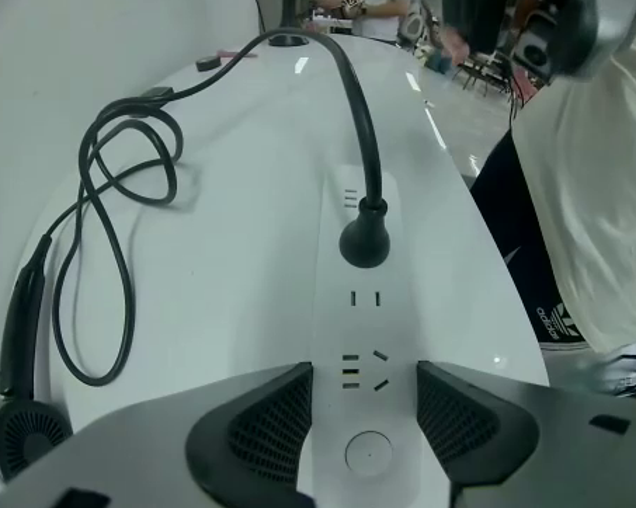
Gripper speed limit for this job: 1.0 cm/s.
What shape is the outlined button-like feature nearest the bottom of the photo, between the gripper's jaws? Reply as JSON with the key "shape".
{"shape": "circle"}
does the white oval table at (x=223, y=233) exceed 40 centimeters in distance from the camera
no
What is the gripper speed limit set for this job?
1.0 cm/s
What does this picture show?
A robot gripper's view of a glossy white table holding a white power strip with a black plug in it, a looped black cable and a dark device at the left edge, with a person standing at the right.
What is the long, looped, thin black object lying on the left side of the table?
A power cord
